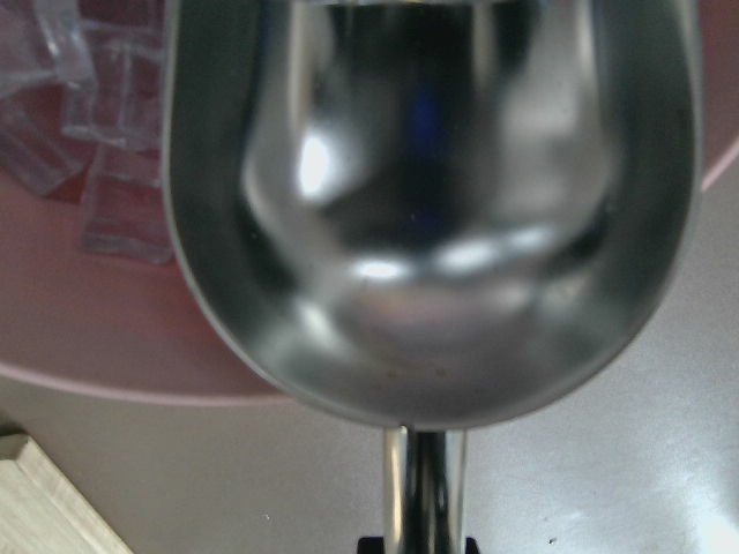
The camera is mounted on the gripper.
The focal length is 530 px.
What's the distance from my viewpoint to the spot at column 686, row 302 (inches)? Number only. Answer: 10.0
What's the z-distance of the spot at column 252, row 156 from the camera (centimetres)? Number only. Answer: 11.6
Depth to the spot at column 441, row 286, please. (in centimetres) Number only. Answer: 11.7
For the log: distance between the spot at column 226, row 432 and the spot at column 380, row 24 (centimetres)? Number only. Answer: 22.9
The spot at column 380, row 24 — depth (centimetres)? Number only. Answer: 10.8
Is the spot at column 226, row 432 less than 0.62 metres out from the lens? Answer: yes
